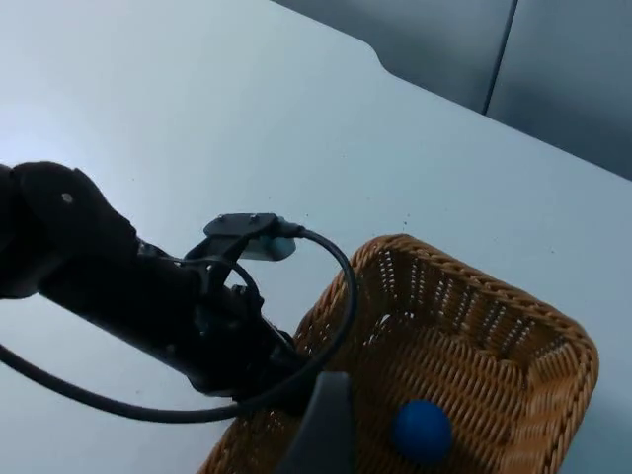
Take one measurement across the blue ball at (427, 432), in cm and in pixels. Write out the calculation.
Physical span ≈ 4.2 cm
Endpoints: (392, 432), (450, 432)
Apparent span = 450 − 392 = 58 px
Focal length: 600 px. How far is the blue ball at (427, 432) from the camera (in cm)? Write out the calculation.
Depth = focal length × physical span / apparent span = 600 × 4.2 / 58 = 43.4 cm
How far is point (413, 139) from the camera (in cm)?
66.2
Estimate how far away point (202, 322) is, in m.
0.36
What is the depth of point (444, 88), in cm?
76.7
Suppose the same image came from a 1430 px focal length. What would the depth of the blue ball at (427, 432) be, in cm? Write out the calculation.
Depth = focal length × physical span / apparent span = 1430 × 4.2 / 58 = 103.6 cm
